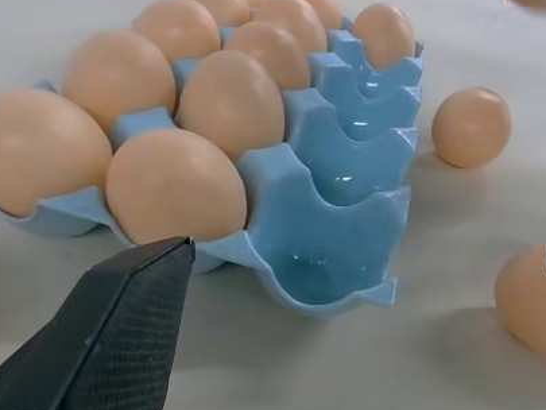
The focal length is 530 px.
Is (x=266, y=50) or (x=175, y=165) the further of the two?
(x=266, y=50)

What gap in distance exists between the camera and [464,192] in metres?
0.263

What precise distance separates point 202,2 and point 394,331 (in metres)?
0.199

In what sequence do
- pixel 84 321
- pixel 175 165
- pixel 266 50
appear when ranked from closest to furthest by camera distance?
pixel 84 321 → pixel 175 165 → pixel 266 50

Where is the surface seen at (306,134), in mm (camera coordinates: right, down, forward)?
(14, -28, 211)

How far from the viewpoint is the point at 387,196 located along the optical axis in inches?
6.74

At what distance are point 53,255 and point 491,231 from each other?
18.4cm

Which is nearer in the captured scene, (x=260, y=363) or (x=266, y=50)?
(x=260, y=363)

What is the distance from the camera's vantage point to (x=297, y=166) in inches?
7.06

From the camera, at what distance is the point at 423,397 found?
6.14 inches

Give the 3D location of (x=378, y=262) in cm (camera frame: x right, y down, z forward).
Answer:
(3.4, 1.9, 17.1)

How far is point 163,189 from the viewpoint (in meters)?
0.160

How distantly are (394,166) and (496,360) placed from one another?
8.5 centimetres

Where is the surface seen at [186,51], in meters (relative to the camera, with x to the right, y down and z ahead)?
(-0.037, -0.067, 0.243)

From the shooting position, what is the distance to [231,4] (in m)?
0.286

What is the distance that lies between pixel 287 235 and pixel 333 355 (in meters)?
0.042

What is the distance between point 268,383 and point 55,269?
8.6 cm

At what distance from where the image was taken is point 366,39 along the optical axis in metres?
0.301

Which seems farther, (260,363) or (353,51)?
(353,51)

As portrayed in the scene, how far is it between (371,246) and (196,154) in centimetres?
6.3

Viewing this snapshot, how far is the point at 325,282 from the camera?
0.174 meters

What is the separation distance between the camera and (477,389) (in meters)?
0.159

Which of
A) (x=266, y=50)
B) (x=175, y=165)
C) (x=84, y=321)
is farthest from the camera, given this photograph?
(x=266, y=50)
